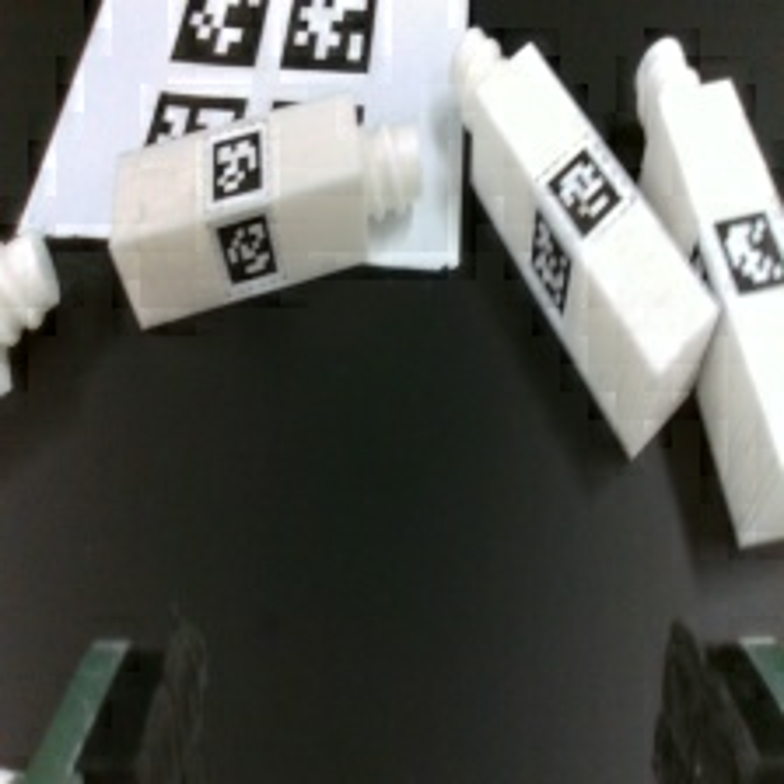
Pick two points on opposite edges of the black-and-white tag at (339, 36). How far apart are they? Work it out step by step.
Physical span ≈ 4.5 cm
Opposite edges: (288, 36), (372, 36)
Apparent span = 372 - 288 = 84 px
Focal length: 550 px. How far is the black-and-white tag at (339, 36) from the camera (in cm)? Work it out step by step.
Distance from the camera = focal length · physical span / apparent span = 550 · 4.5 / 84 = 29.5 cm
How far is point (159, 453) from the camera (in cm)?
21.8
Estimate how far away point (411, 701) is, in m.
0.181
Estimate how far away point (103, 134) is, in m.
0.280
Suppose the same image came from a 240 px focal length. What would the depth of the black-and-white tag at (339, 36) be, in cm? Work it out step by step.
Distance from the camera = focal length · physical span / apparent span = 240 · 4.5 / 84 = 12.9 cm
